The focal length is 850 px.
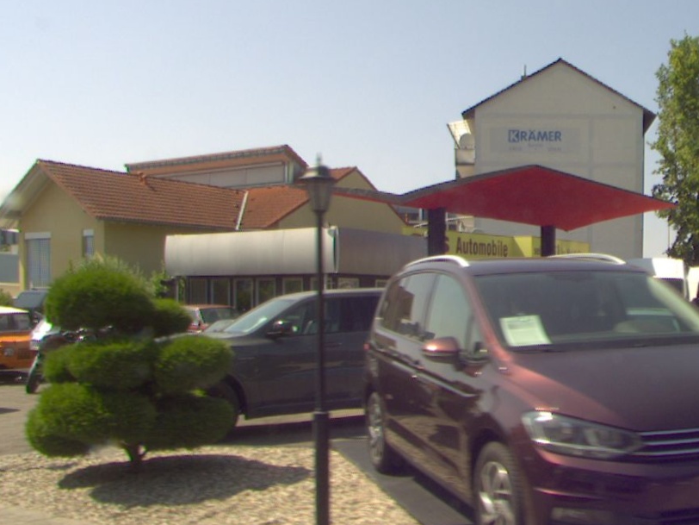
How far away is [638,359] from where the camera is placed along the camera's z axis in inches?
165

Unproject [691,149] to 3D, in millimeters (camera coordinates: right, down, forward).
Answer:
(19397, -6304, 45953)

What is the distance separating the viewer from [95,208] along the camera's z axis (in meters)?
33.9

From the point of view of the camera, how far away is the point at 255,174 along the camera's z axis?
43.6m

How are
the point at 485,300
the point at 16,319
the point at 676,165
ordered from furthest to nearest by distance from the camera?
the point at 676,165 > the point at 16,319 > the point at 485,300

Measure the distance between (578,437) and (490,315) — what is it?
3.58 ft

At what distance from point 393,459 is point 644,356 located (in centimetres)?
288

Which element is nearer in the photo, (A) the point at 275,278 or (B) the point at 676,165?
(A) the point at 275,278

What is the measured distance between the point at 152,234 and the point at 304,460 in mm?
29472

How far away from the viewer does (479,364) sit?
4694 mm

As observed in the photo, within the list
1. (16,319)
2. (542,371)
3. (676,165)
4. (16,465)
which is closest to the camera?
(542,371)

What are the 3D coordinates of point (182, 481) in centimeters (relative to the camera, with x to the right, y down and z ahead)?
(-129, 167, 703)

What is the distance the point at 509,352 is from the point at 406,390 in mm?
1495

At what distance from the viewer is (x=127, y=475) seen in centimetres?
752

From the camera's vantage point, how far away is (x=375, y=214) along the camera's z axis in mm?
41801

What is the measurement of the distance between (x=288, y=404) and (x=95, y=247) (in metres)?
26.1

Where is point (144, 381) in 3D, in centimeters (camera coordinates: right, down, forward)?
(-157, 91, 713)

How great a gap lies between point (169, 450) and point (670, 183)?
43742 millimetres

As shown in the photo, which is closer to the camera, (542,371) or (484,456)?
(542,371)

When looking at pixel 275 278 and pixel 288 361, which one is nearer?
pixel 288 361

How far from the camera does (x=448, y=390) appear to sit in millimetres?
4785

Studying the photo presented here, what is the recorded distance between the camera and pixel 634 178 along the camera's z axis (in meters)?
48.7

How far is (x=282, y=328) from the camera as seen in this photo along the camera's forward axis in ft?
34.5
